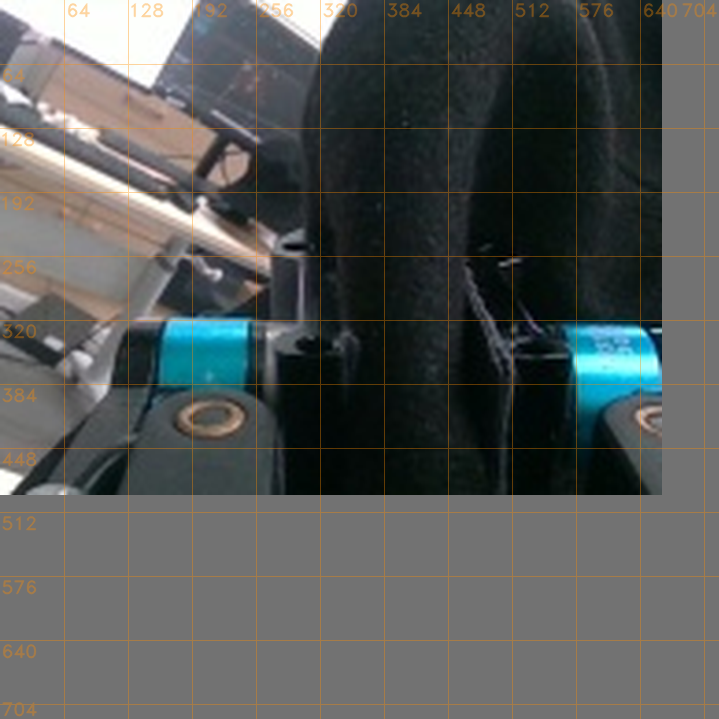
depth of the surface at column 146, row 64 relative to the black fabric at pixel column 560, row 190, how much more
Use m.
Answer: 1.665
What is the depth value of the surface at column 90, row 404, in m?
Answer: 2.117
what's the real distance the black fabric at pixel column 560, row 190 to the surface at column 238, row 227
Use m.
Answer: 1.786
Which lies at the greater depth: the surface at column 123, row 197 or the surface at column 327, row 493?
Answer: surface at column 123, row 197
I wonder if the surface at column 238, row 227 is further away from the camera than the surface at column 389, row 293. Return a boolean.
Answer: True
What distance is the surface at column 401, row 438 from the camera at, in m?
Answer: 0.082
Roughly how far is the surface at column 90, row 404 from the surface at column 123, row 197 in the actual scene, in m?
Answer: 0.851
